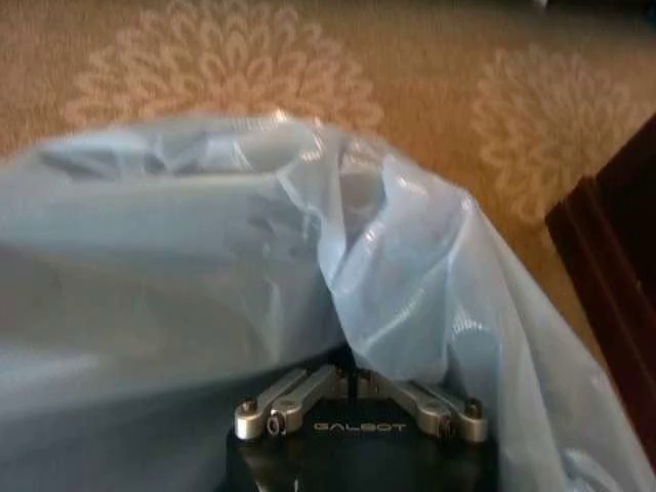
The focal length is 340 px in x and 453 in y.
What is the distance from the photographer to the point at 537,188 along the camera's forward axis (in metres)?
0.527

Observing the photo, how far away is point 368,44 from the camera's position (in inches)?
23.77

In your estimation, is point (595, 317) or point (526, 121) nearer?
point (595, 317)

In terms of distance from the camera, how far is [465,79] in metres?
0.609

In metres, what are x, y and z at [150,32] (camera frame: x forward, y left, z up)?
(0.526, 0.289, 0.258)

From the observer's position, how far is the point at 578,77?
0.672 m

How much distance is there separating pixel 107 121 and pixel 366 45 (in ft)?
1.386

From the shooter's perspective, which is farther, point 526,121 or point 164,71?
point 526,121

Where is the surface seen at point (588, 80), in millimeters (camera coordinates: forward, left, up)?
(673, -520, 257)

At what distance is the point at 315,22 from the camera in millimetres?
604

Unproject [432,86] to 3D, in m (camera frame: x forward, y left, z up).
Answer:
(0.587, -0.175, 0.215)

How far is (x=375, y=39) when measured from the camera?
2.010ft

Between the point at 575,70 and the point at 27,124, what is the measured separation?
0.936m

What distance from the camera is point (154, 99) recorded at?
1.552 ft

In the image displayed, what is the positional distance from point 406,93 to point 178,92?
361 millimetres

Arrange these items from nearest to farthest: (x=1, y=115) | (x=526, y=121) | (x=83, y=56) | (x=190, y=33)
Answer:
(x=1, y=115) → (x=83, y=56) → (x=190, y=33) → (x=526, y=121)

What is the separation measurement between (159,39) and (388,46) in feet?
1.274

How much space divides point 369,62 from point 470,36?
9.47 inches

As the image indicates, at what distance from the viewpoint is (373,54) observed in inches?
23.44

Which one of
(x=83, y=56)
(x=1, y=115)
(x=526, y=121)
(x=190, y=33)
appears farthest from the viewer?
(x=526, y=121)

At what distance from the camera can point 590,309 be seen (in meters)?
0.439

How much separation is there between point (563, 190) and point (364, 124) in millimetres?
332

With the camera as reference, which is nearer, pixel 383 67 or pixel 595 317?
pixel 595 317
